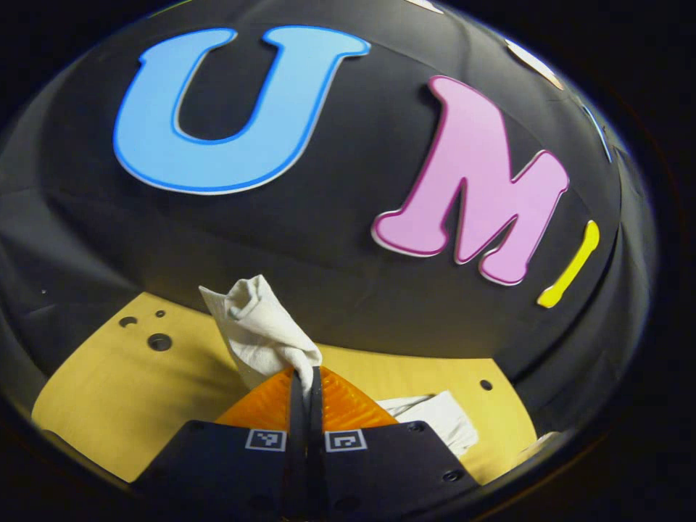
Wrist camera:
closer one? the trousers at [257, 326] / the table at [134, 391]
The trousers.
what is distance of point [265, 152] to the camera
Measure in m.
0.233 m.
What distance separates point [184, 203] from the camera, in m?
0.254 m.
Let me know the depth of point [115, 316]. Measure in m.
0.300 m.
